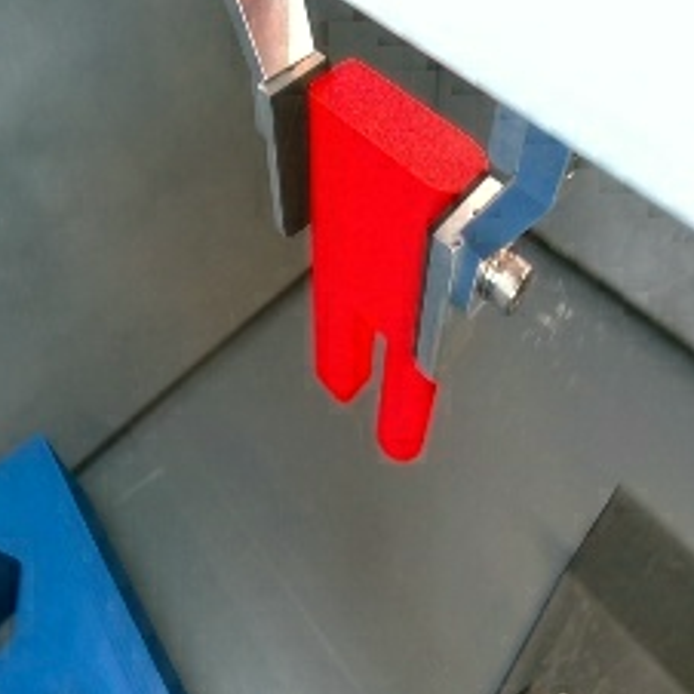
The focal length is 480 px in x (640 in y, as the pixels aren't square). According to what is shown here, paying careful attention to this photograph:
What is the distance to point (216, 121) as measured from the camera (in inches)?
11.44

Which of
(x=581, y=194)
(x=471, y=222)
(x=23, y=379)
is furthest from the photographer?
(x=581, y=194)

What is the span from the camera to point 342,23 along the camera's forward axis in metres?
0.334

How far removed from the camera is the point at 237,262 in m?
0.300

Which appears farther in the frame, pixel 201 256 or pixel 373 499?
pixel 201 256

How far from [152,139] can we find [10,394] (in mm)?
126

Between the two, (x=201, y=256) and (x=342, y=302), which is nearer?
(x=342, y=302)

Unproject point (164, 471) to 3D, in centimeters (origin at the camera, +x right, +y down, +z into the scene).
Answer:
(-10.1, 5.2, 26.3)

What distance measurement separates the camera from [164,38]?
27.4 cm

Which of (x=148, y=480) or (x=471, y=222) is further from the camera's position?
(x=148, y=480)

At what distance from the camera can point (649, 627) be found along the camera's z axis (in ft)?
0.701

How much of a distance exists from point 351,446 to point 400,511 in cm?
3.9

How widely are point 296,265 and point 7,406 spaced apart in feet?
0.567

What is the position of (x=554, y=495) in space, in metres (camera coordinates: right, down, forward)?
(0.113, 0.061, 0.258)

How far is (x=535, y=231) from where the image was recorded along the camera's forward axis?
13.57 inches

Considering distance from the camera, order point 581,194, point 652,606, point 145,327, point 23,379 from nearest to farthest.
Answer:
point 652,606 < point 23,379 < point 145,327 < point 581,194

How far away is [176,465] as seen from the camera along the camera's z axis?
10.41 inches

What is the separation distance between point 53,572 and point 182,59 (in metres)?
0.215

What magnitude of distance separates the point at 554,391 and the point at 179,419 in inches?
8.84

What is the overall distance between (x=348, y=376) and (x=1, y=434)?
18.4cm

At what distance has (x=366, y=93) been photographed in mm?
131

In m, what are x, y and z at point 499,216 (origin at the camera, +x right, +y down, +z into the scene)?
(0.031, -0.020, 0.099)

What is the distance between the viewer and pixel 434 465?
0.875 ft
